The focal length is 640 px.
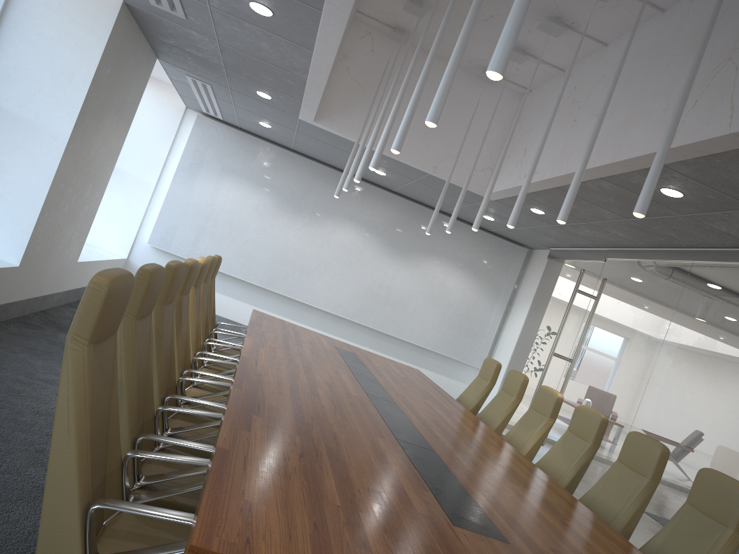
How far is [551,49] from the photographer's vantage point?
738 cm

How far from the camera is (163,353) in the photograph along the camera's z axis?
379 cm

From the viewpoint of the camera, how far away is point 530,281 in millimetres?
11999

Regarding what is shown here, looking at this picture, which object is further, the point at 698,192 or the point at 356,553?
the point at 698,192

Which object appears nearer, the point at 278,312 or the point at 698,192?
the point at 698,192

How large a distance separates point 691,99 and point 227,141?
8274 mm

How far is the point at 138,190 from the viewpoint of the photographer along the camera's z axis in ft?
37.2

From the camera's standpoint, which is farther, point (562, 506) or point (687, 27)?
point (687, 27)

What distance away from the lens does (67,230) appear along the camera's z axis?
7543 millimetres

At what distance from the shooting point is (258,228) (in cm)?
1153

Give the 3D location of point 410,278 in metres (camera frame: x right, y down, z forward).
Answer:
(0.76, 0.02, 12.00)

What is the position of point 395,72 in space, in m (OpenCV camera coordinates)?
(0.35, -2.81, 8.77)

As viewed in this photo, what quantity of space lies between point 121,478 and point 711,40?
5.00m

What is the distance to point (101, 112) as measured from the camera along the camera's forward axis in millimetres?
7133

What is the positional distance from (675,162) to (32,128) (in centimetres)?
602

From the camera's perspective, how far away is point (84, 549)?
2159 mm

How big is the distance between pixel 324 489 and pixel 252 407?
36.7 inches

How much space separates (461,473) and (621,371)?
534cm

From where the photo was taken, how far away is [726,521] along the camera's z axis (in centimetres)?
362

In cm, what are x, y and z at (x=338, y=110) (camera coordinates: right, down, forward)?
(-42, -227, 868)

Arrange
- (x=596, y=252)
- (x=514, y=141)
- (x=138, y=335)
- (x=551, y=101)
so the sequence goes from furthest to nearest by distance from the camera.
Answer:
(x=596, y=252)
(x=514, y=141)
(x=551, y=101)
(x=138, y=335)

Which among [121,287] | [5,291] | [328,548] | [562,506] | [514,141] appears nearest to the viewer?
[328,548]

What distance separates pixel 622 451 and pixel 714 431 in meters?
2.26
